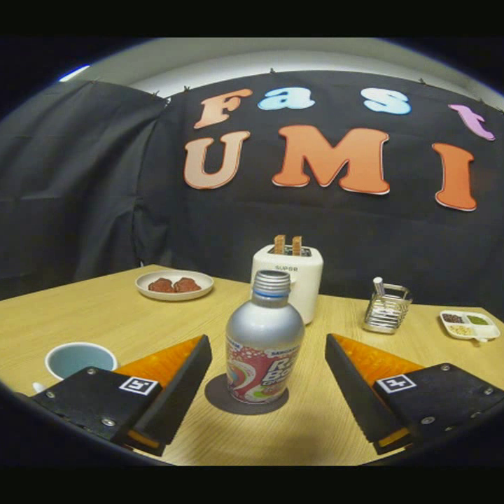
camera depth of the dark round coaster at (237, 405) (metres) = 0.215
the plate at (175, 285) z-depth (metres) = 0.581
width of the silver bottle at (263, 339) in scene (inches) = 2.7
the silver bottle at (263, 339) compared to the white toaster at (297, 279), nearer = silver bottle
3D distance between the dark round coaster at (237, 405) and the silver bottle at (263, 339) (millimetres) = 130
